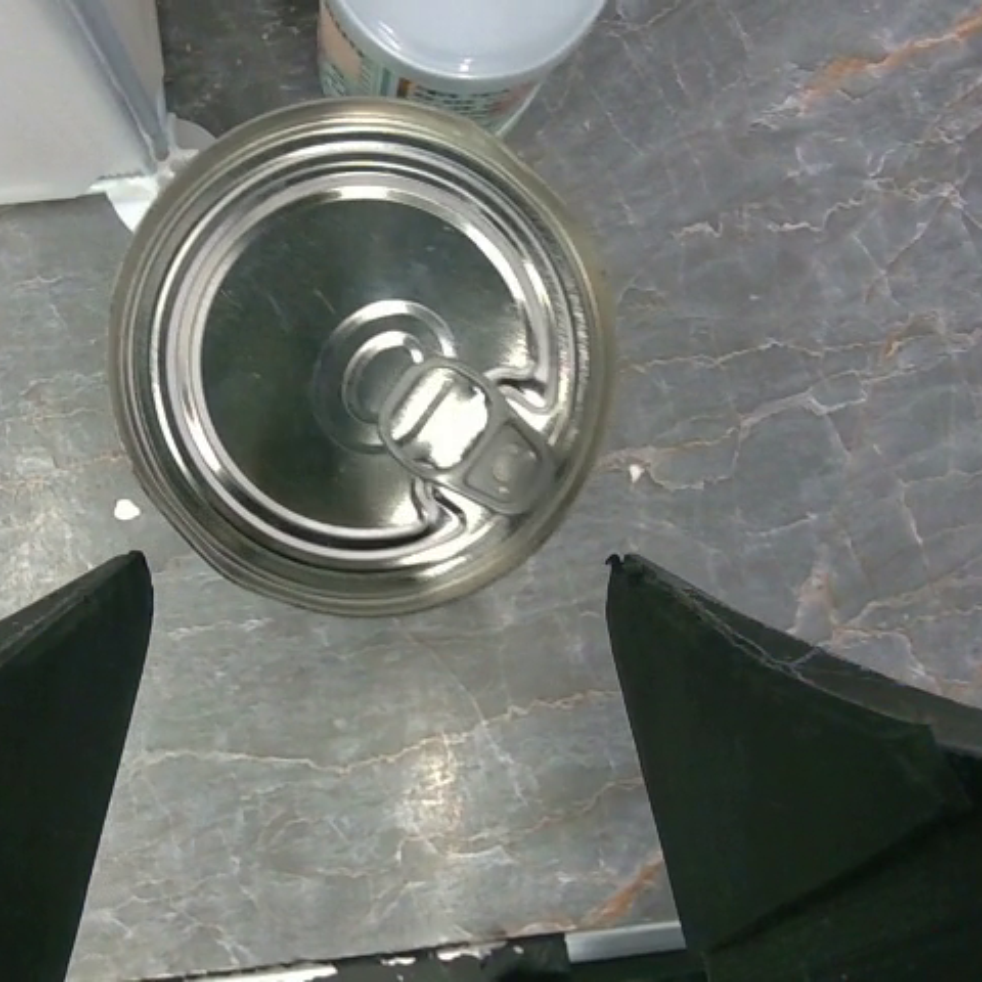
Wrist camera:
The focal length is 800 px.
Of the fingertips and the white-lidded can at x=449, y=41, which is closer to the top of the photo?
The white-lidded can at x=449, y=41
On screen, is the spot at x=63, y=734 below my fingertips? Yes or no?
Yes
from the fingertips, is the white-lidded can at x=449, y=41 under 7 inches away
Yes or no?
Yes
